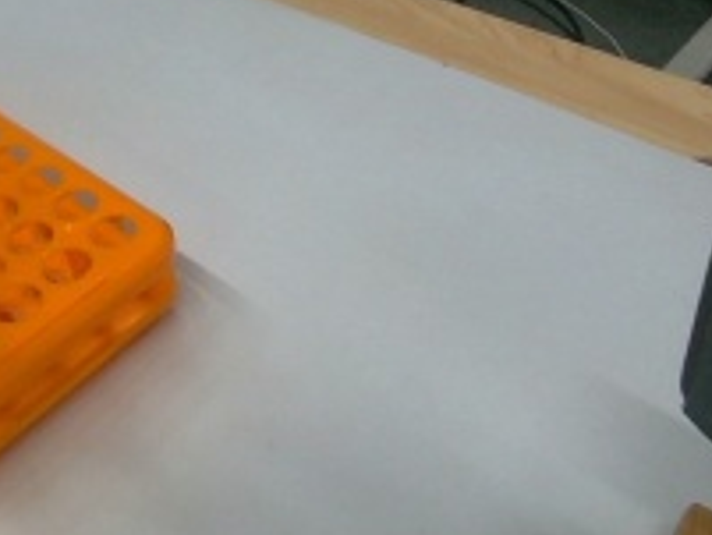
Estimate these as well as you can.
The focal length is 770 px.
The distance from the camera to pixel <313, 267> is 0.335 meters.
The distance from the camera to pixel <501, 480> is 0.276 meters.
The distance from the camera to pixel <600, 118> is 0.447 meters.
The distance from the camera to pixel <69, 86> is 0.416 meters.
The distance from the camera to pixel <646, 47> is 1.611 meters.
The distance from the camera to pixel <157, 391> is 0.289 meters.
